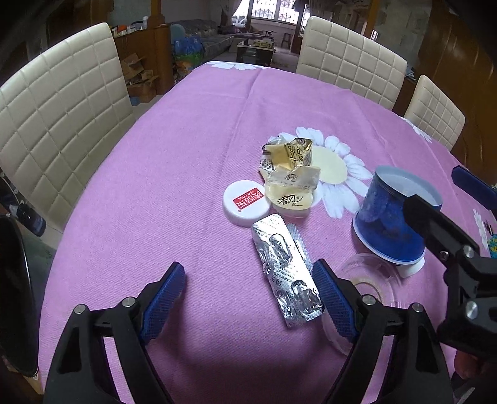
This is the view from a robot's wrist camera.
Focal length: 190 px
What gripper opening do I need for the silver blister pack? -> around 2.6 centimeters
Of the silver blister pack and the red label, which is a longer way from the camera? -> the red label
